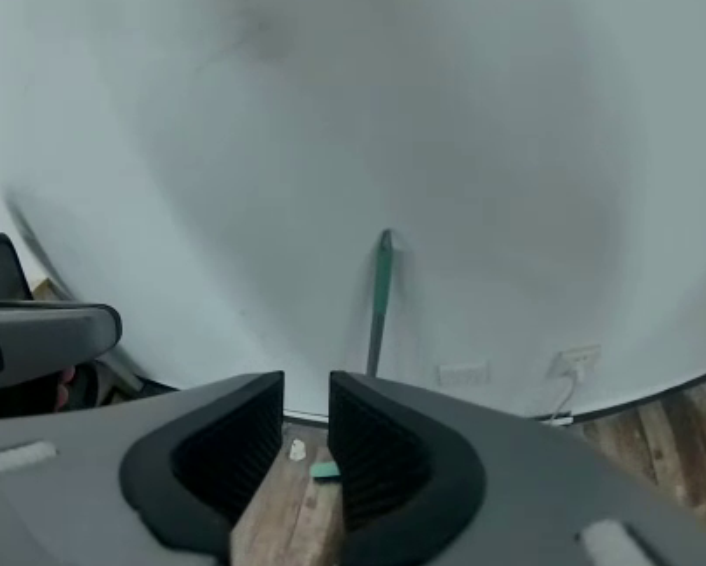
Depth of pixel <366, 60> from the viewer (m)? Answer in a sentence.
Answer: Looking through the camera, pixel <366, 60> is about 0.191 m away.
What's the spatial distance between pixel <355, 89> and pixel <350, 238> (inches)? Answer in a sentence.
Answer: The distance from pixel <355, 89> to pixel <350, 238> is 6.8 in.
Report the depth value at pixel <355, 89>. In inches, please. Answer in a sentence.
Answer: Pixel <355, 89> lies at roughly 8.3 in from the camera.
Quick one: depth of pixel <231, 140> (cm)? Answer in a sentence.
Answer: The distance from the camera to pixel <231, 140> is 25.9 cm.
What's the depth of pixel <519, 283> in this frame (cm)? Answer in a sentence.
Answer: The camera sees pixel <519, 283> at a depth of 33.5 cm.
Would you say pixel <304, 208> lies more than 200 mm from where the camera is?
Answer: yep
